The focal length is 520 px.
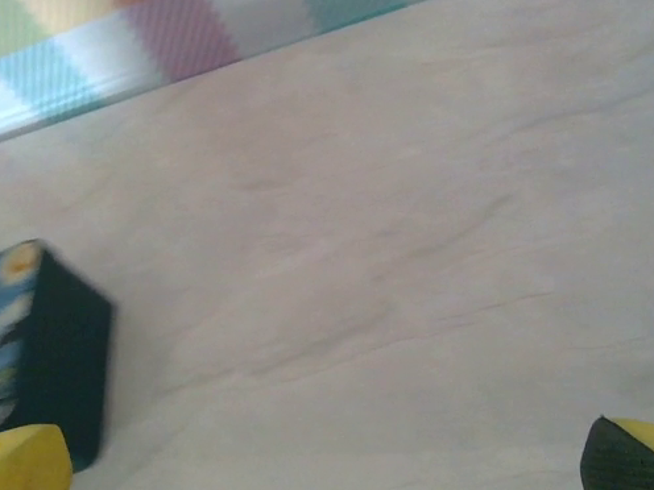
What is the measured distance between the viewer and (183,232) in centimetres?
39.4

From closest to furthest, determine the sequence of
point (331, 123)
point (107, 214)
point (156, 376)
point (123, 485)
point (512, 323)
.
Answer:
point (512, 323) → point (123, 485) → point (156, 376) → point (331, 123) → point (107, 214)

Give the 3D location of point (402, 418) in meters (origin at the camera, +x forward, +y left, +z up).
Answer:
(0.254, -0.037, -0.085)

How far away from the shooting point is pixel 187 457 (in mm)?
280

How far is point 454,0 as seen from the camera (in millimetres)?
452

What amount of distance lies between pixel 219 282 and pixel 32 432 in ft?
0.877

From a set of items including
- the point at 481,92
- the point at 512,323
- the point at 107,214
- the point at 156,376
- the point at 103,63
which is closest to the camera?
the point at 512,323

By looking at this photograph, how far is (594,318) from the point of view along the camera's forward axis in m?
0.251

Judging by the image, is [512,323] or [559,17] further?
[559,17]

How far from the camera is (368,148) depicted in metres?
0.378

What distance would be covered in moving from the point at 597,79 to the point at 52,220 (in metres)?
0.456

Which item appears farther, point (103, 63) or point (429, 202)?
point (103, 63)

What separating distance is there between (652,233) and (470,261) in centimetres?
9.1

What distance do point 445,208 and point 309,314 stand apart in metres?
0.105

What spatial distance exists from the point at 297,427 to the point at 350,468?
0.036 m

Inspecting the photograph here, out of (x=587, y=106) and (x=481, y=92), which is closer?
(x=587, y=106)

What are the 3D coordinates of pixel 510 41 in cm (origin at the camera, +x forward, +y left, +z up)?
(39.3, -13.8, 15.3)

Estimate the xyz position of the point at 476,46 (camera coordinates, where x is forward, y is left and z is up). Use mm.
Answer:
(403, -115, 153)

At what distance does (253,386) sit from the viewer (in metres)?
0.293

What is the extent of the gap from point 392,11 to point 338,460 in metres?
0.405

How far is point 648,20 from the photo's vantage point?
0.357 metres

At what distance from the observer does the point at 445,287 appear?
289 millimetres

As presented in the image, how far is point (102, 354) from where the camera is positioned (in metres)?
0.334
